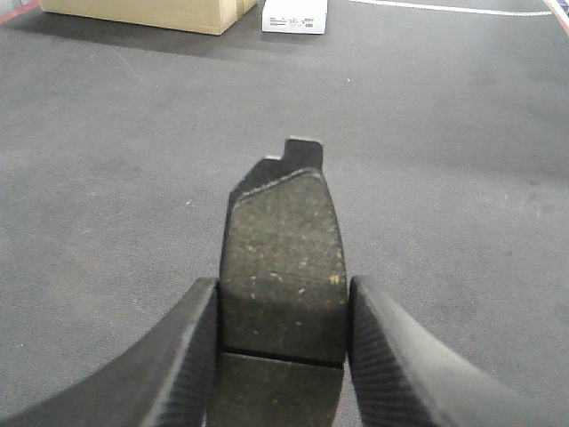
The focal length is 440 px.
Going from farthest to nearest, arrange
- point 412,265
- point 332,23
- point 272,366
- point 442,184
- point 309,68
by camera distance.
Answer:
point 332,23, point 309,68, point 442,184, point 412,265, point 272,366

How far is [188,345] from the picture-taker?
0.08m

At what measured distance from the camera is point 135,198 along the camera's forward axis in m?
0.54

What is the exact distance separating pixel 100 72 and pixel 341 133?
0.47 metres

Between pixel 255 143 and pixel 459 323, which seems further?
pixel 255 143

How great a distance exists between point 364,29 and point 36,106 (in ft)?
2.25

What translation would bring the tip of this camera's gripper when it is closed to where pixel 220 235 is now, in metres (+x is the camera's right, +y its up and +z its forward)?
(-0.071, -0.009, 0.373)

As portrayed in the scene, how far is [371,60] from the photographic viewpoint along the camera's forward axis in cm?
87.5

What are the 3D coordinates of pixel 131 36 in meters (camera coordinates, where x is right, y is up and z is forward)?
(-0.327, 0.352, 0.944)

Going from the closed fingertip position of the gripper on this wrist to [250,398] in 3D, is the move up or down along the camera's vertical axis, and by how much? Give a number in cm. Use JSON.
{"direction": "down", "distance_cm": 2.2}

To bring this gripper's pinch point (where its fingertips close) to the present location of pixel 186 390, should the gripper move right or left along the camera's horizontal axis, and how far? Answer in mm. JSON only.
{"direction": "left", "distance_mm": 18}

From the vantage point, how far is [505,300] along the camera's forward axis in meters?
0.44

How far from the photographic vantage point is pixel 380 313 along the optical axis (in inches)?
3.78

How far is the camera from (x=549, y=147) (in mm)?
651

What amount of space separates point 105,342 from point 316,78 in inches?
23.20

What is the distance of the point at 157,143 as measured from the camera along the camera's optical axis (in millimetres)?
638

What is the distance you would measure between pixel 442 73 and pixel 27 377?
0.80m

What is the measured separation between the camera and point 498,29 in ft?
3.30

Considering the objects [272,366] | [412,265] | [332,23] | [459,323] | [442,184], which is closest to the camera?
[272,366]

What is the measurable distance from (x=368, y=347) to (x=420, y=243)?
1.367 feet

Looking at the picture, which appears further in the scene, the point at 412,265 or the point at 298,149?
the point at 412,265

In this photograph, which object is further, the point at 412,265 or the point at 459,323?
the point at 412,265

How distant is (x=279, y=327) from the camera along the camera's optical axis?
0.376 ft

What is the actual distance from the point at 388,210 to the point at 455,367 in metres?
0.47

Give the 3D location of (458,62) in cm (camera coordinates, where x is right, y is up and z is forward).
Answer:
(34.4, 27.4, 87.5)

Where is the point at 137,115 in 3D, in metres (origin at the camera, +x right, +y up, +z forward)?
(-0.233, 0.136, 0.698)

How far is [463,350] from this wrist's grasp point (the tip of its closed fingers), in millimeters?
332
